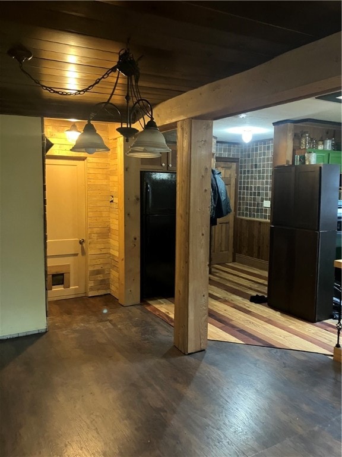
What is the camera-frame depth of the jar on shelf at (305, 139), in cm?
497.7
